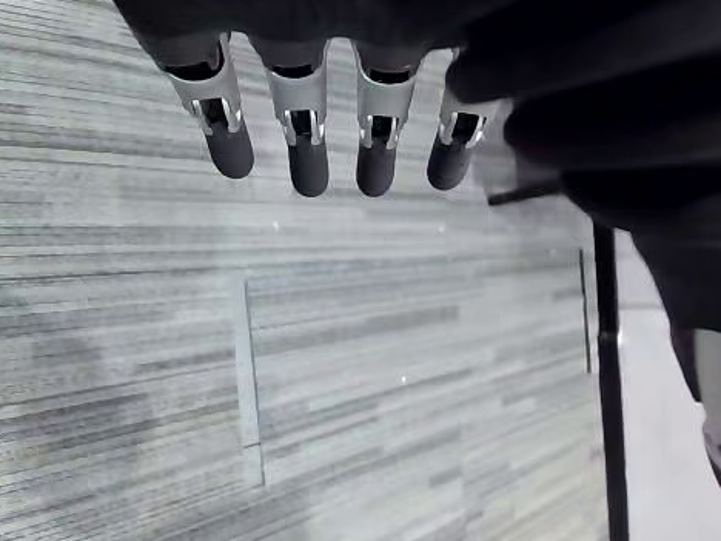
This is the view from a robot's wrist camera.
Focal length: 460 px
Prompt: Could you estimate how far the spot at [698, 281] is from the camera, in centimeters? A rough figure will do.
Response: 11

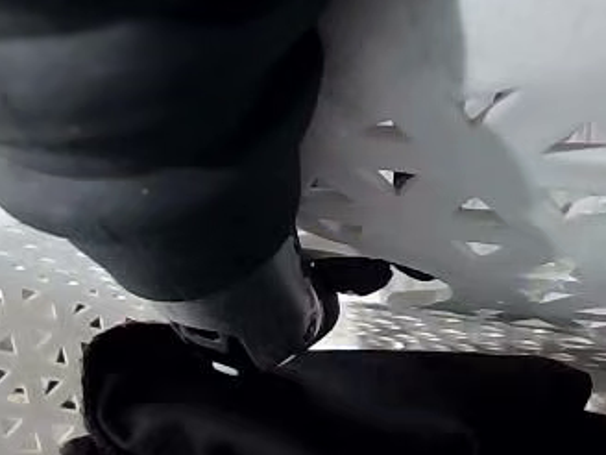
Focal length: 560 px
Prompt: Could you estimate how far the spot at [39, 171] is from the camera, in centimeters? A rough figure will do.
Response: 6

